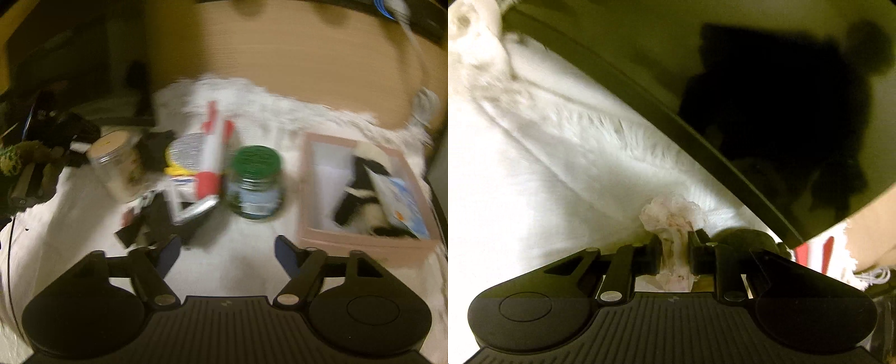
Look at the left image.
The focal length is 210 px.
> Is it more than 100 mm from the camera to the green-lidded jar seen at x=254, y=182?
yes
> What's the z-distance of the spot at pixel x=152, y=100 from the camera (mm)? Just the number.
309
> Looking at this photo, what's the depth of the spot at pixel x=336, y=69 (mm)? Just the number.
302
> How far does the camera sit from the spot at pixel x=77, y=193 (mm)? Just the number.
317
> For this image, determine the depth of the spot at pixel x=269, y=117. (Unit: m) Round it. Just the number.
0.35
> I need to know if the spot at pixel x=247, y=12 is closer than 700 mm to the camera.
yes
